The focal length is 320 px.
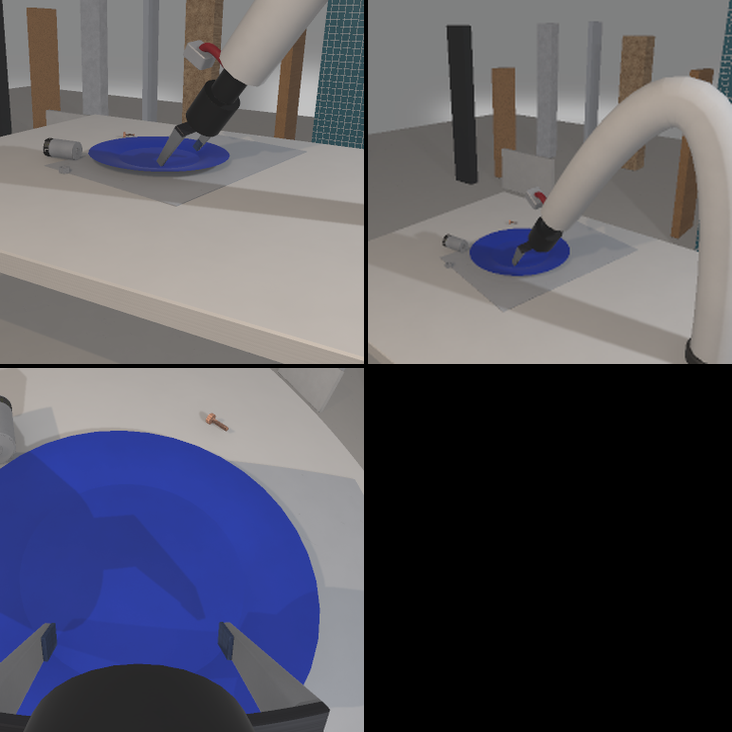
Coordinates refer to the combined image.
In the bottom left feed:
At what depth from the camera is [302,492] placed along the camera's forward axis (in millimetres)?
284

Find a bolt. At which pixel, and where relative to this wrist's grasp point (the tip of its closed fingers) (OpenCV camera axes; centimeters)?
(212, 420), offset (5.5, -17.6, 14.3)

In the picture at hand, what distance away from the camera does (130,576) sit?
19.2 centimetres

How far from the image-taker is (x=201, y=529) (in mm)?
225

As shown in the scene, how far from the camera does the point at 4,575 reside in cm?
16.9

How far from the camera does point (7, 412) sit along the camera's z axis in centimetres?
21.8

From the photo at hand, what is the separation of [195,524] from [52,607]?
113 mm

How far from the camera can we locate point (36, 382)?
295 millimetres

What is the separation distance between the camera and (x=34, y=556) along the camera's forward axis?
183 millimetres

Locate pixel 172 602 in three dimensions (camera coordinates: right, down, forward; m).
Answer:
(-0.006, 0.031, 0.190)

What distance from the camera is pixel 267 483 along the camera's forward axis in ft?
0.910

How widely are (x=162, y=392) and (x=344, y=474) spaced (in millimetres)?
226

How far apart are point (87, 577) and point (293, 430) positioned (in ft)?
0.985

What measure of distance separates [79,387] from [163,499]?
18.4 cm

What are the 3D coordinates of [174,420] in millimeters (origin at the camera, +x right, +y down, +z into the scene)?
(-6, -129, 299)

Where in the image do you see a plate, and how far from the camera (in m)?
[123, 565], 0.195 m
